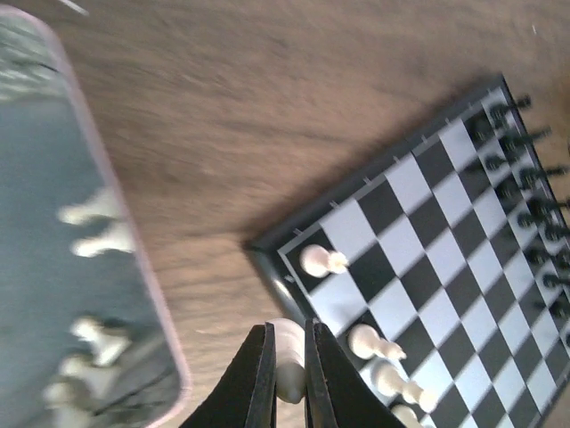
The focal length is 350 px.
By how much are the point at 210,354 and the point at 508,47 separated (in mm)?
389

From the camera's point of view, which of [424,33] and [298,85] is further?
[424,33]

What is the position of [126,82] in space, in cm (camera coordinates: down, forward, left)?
(-7.4, 19.0, 8.9)

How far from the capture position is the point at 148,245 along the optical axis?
18.9cm

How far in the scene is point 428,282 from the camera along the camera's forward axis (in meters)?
0.253

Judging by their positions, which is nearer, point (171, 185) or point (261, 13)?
point (171, 185)

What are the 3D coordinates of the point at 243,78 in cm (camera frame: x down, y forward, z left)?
(-8.8, 22.0, 2.9)

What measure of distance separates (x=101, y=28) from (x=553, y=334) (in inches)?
16.61

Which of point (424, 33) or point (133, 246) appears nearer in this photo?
point (133, 246)

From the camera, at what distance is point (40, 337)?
0.163 metres

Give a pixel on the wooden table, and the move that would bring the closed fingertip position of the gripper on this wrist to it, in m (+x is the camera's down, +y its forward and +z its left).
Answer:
(223, 107), offset (-0.102, 0.118, 0.041)

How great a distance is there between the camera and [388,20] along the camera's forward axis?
27.7 cm

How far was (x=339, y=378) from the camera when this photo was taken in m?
0.063

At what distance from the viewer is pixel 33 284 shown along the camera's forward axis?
16.3 cm

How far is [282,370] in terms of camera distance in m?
0.092

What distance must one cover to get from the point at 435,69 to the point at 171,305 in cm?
27.9

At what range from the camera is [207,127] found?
208mm

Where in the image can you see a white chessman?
(288, 356)

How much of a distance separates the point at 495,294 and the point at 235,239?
220 mm
